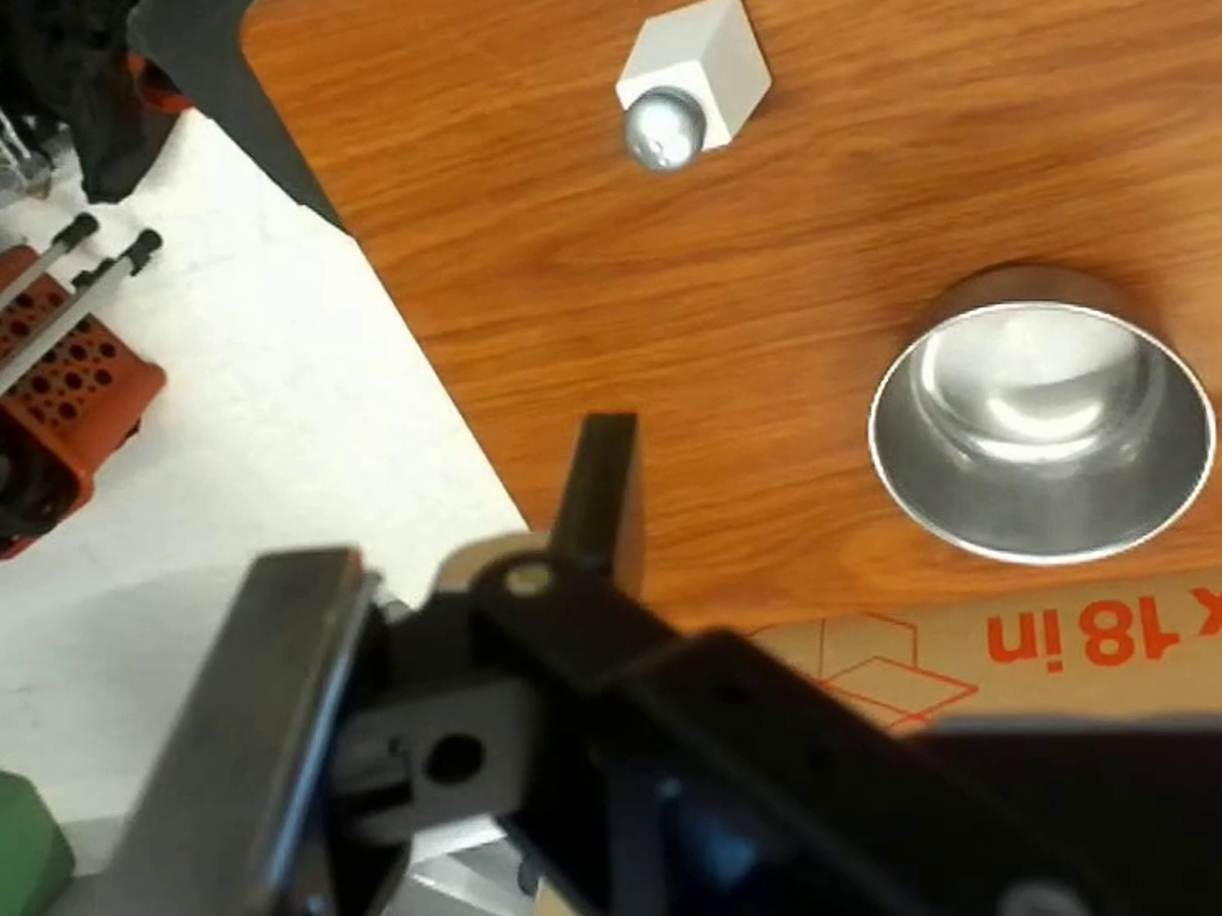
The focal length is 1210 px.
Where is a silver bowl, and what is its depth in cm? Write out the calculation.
Pixel: (1042, 414)
Edge pixels: (917, 335), (1176, 518)
Apparent size = sqrt((1176 - 917)**2 + (518 - 335)**2) = 317 px
Physical size ~ 11.5 cm
Distance from the camera = focal length * physical size / apparent size = 1210 * 11.5 / 317 = 43.9 cm
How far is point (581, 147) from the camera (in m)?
0.462
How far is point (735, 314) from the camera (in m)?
0.492
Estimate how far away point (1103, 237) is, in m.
0.442
